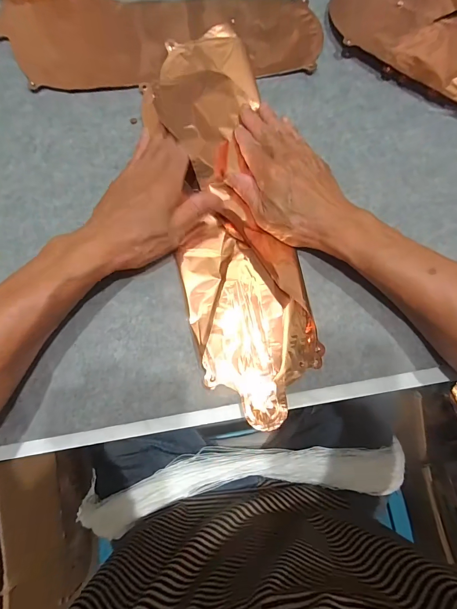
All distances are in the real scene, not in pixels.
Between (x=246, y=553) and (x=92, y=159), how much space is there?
0.430 meters

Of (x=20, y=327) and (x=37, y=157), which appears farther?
(x=37, y=157)

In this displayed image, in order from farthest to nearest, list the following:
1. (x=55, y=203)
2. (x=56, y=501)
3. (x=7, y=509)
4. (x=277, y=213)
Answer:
(x=56, y=501) → (x=7, y=509) → (x=55, y=203) → (x=277, y=213)

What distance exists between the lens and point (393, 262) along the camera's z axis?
0.918ft

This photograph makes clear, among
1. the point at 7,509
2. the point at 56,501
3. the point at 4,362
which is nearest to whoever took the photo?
the point at 4,362

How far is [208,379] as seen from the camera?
305 millimetres

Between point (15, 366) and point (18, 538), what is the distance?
1.694 ft

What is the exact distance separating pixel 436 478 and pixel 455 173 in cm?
52.1

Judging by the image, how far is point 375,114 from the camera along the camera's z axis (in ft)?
1.249

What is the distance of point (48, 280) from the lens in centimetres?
26.3

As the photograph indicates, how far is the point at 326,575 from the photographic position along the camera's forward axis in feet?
0.887

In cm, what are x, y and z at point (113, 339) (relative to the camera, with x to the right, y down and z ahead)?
(-11.3, 3.5, 31.4)

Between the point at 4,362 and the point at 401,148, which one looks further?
the point at 401,148

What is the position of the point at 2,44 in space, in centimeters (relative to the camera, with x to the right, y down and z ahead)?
(-26.9, -30.9, 38.1)

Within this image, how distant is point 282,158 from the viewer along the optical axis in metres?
0.320

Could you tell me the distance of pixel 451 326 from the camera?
0.869 ft

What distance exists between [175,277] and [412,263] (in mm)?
220

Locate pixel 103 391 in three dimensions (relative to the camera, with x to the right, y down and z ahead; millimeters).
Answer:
(-119, 83, 303)

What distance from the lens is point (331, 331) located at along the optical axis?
1.065 ft

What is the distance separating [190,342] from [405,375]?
0.727 ft

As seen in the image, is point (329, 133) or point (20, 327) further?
point (329, 133)

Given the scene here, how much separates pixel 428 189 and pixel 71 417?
446mm

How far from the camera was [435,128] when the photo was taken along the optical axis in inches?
14.56
